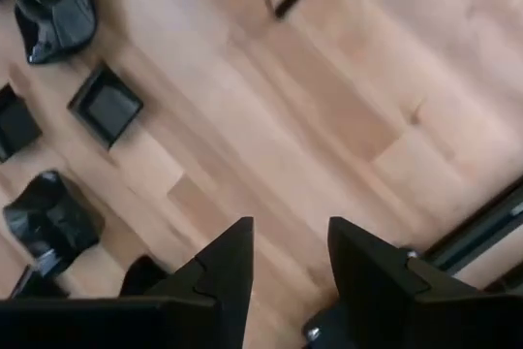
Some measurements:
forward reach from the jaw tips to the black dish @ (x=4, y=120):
24 cm.
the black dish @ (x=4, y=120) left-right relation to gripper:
Left.
